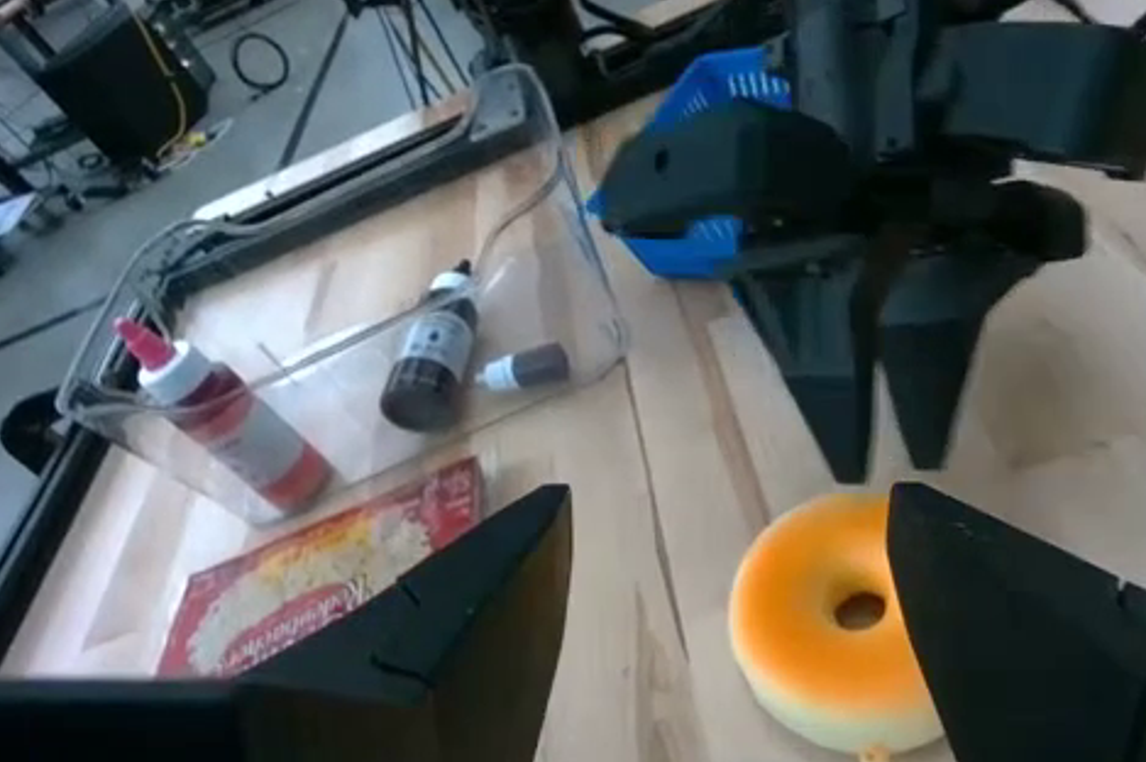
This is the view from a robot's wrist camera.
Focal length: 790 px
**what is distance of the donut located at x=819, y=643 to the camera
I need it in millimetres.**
236 mm

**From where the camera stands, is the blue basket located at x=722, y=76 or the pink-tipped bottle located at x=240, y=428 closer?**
The pink-tipped bottle

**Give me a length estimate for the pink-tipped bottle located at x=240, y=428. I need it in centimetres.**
11.8 cm

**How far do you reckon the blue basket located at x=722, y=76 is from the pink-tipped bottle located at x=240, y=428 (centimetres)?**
32.7 cm

